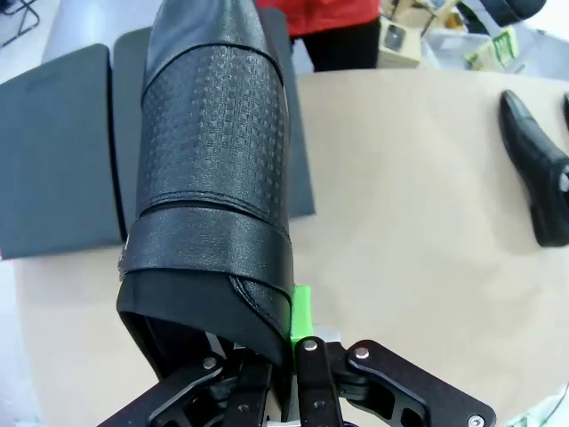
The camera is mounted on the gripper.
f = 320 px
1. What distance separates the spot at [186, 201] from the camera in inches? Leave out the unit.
4.1
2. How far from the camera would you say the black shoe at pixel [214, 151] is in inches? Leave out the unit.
4.4
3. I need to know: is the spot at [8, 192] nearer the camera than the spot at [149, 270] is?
No.
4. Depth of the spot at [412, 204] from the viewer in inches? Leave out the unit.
16.4
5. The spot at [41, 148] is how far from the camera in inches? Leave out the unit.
12.4
